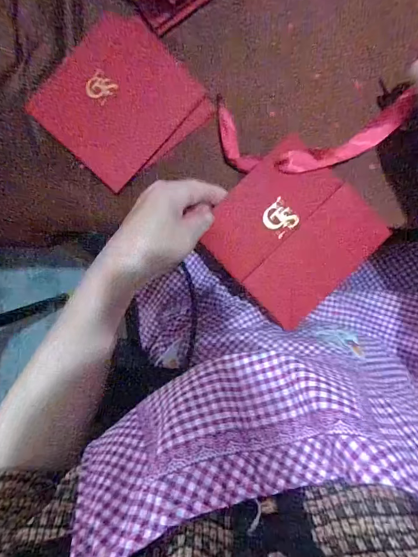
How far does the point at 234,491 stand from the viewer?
184 mm

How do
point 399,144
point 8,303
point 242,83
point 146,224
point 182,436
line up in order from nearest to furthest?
point 182,436, point 146,224, point 399,144, point 242,83, point 8,303

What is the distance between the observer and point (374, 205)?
0.35 metres

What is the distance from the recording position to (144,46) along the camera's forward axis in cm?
37.3

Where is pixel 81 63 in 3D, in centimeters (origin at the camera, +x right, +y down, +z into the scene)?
(-13.7, -23.1, 37.9)

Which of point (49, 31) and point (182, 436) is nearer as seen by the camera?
point (182, 436)

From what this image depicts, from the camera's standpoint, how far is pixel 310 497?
19.2 centimetres

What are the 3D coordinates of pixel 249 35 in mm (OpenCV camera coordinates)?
(43, -257, 374)

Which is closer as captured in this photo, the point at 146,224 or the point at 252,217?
the point at 146,224

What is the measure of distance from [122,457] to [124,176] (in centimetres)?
26.3

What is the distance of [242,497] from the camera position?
18.3 centimetres

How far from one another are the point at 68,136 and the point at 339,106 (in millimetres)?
282

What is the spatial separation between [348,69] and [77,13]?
0.986ft

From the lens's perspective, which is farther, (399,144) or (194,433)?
(399,144)

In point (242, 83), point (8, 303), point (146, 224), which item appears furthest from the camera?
point (8, 303)

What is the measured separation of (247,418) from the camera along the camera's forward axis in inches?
8.70

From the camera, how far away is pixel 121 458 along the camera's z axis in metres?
0.21

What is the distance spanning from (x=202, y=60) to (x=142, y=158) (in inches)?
4.84

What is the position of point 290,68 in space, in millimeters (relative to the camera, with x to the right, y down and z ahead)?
(84, -218, 366)

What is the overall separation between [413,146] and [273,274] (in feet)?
0.57

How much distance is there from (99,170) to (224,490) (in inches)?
12.37

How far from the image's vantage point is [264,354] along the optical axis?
24.0 centimetres

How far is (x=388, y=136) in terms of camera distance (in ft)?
1.09
